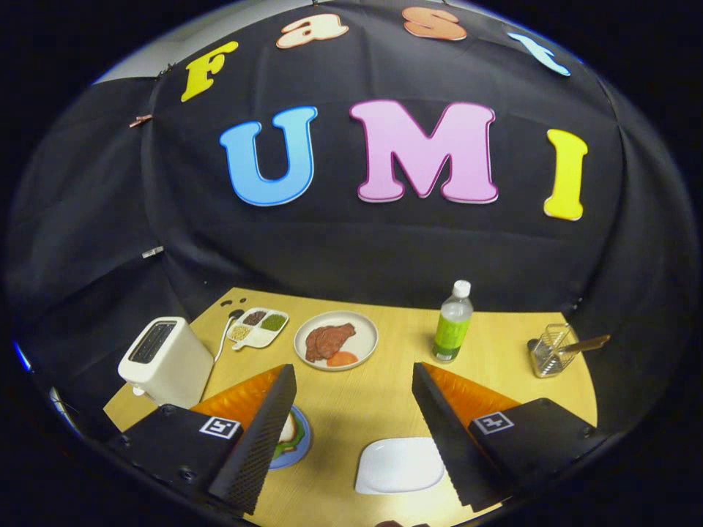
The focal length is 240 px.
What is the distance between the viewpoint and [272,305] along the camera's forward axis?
0.73 meters

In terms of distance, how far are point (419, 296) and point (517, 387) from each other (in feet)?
1.37

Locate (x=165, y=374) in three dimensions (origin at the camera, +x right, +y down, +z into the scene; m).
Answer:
(-0.344, 0.227, 0.293)

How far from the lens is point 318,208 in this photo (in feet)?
2.10

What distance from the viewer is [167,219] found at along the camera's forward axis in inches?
31.59

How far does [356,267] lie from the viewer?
701 millimetres

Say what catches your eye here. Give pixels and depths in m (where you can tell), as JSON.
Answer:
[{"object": "white toaster", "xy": [165, 361], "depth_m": 0.305}, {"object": "pale bread slice", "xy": [287, 430]}, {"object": "round plate", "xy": [360, 329], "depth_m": 0.575}, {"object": "green-labelled bottle", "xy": [452, 322], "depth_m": 0.380}, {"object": "wire basket", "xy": [551, 353]}, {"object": "white rectangular tray", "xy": [399, 465]}]

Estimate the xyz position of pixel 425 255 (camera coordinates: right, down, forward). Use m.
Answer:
(0.201, -0.027, 0.628)

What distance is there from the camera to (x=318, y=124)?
519 mm

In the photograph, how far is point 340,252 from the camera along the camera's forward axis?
692mm

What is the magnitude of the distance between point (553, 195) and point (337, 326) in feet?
2.31

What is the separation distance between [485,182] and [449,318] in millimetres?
387

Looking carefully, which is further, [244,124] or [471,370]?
[244,124]

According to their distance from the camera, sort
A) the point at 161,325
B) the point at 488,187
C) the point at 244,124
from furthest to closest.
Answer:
the point at 244,124
the point at 488,187
the point at 161,325

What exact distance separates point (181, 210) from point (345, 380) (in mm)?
926

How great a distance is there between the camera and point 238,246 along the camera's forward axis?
2.560ft

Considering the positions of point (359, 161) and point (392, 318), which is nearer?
point (359, 161)

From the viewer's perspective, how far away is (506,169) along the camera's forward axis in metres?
0.46
